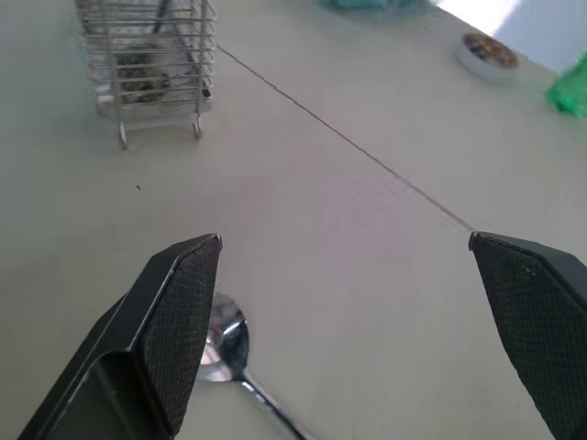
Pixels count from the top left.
Q1. Camera distance of the spot at (167, 389)?
(A) 7 cm (B) 14 cm (C) 3 cm
A1. A

Q2. Give me the depth of the spot at (149, 147).
(A) 27 cm (B) 13 cm (C) 9 cm (D) 19 cm
A2. A

Q3. Find the depth of the spot at (555, 359).
(A) 10 cm (B) 7 cm
A3. B

Q4. From this vantage point, how far off is the spot at (182, 158)?
(A) 103 cm (B) 27 cm (C) 66 cm (D) 43 cm
A4. B

